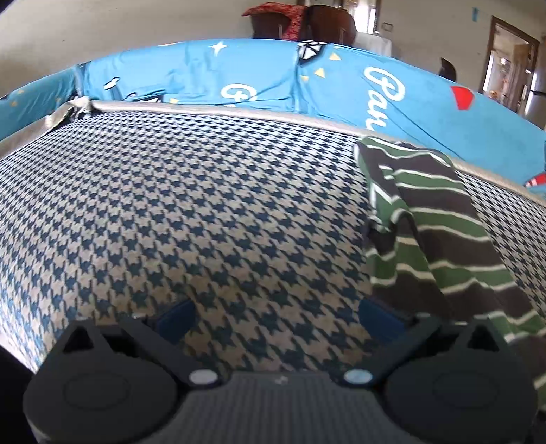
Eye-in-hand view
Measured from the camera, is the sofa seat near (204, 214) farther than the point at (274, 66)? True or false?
false
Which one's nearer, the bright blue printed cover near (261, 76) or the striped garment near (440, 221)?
striped garment
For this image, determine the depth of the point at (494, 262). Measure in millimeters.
212
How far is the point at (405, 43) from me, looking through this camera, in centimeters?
280.9
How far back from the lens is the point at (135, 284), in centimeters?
18.2
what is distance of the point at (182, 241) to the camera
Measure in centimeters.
22.5
